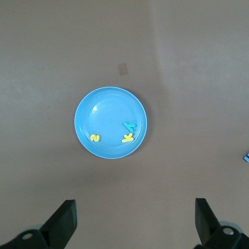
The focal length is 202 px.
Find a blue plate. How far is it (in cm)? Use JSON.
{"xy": [110, 122], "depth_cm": 56.8}
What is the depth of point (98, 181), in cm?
59.4
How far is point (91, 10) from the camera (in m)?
0.534
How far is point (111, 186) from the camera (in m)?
0.597
